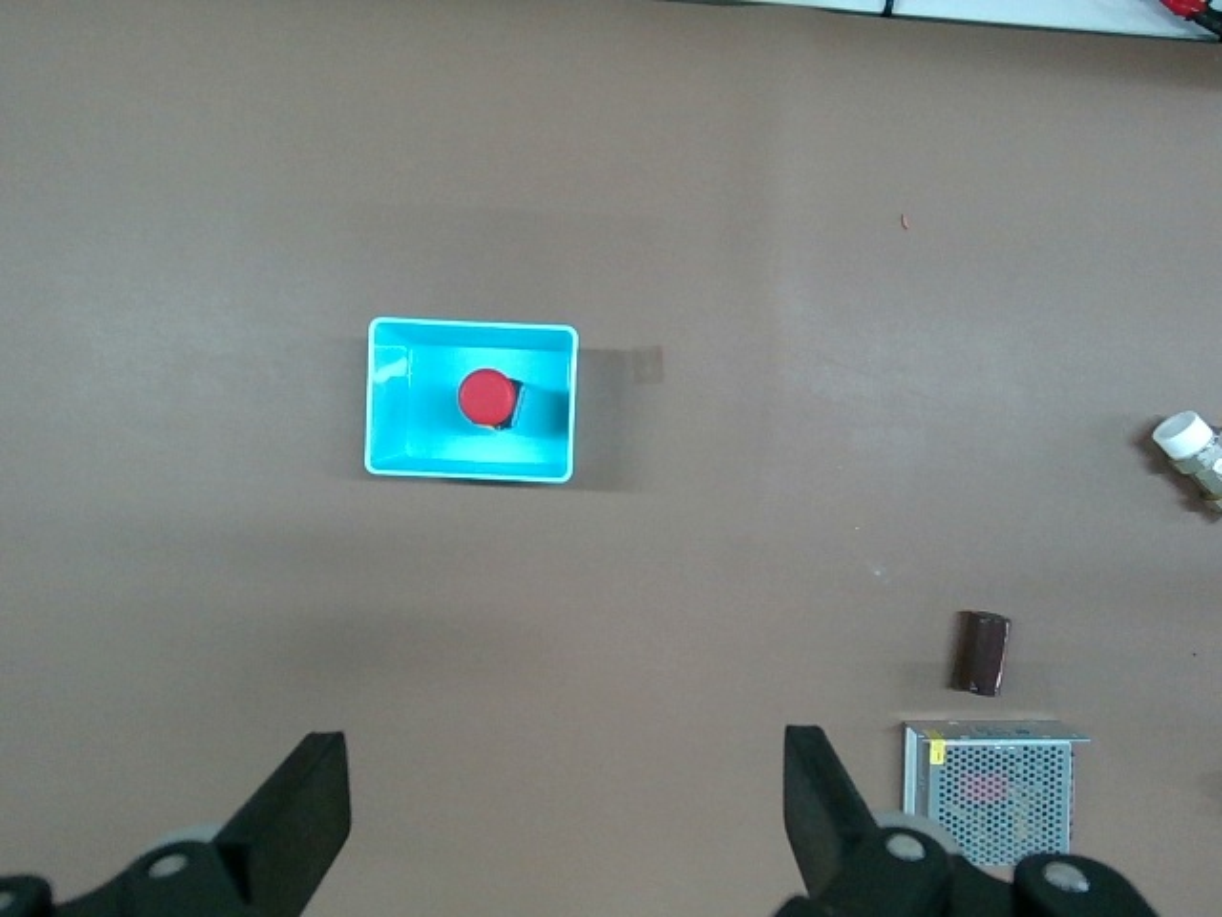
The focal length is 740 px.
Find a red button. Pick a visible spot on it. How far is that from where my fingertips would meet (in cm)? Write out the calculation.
Where the fingertips would meet: pixel (570, 746), depth ≈ 16.4 cm
Red button: pixel (485, 392), depth ≈ 49.3 cm
Forward = object depth − fingertip depth = 49.3 − 16.4 = 32.9 cm
Right of the fingertips ≈ -7.7 cm
Down from the fingertips ≈ -11.2 cm
Straight-line distance = √(forward² + right² + down²) = √(32.9² + (-7.7)² + (-11.2)²) = 35.6 cm
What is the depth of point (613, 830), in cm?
59.3
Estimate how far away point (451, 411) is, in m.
0.578
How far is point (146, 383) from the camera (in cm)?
57.5
